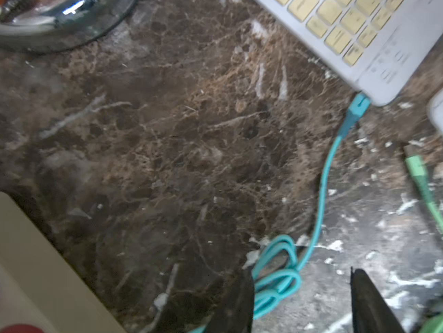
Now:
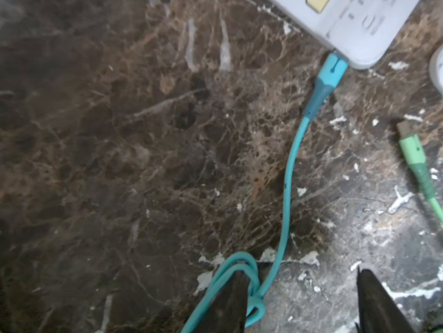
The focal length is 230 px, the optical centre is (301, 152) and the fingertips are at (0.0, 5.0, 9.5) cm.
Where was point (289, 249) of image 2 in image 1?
[320, 237]
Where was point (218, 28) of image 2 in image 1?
[280, 70]
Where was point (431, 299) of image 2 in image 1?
[430, 289]
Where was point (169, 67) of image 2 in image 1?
[243, 94]
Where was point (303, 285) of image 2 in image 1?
[329, 268]
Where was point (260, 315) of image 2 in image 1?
[296, 287]
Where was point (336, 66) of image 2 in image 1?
[362, 102]
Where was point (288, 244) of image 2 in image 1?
[319, 233]
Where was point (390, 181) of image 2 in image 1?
[398, 190]
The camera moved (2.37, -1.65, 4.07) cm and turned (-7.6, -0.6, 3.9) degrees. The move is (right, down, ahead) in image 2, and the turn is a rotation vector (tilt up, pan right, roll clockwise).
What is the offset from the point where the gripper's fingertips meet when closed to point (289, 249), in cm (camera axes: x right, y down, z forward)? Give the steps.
In image 1: (320, 237)
Lens distortion: small
Corrected for the turn = (320, 237) rotated by (7.6, 0.6, -3.9) degrees = (326, 202)
Disparity in y = 202 − 249 = -47 px
Pixels from centre = 202 − 152 = 50 px
Depth = (focal length × move down − pixels from centre × move ahead) / disparity = (230 × (-1.65) − 50 × 4.07) / (-47) = (-379.5 − 203.5) / (-47) = -583 / (-47) = 12.4 cm
Right of the camera ≈ -0.6 cm
Down from the camera ≈ 4.9 cm
Offset = (right, down, depth) − fingertips = (-0.6, 4.9, 12.4) − (0.0, 5.0, 9.5) = (-0.6, -0.1, 2.9) cm
Would closing now pinch that exact spot? no
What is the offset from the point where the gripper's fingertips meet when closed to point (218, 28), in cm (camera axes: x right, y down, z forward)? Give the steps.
In image 1: (280, 70)
Lens distortion: small
Corrected for the turn = (280, 70) rotated by (7.6, 0.6, -3.9) degrees = (274, 35)
Disparity in x = 274 − 218 = 56 px
Pixels from centre = 274 − 301 = -27 px
Depth = (focal length × move right − pixels from centre × move ahead) / disparity = (230 × 2.37 − (-27) × 4.07) / 56 = (545.1 − (-109.89)) / 56 = 654.99 / 56 = 11.7 cm
Right of the camera ≈ -4.2 cm
Down from the camera ≈ -5.9 cm
Offset = (right, down, depth) − fingertips = (-4.2, -5.9, 11.7) − (0.0, 5.0, 9.5) = (-4.2, -10.9, 2.2) cm
Would closing now pinch that exact spot? no
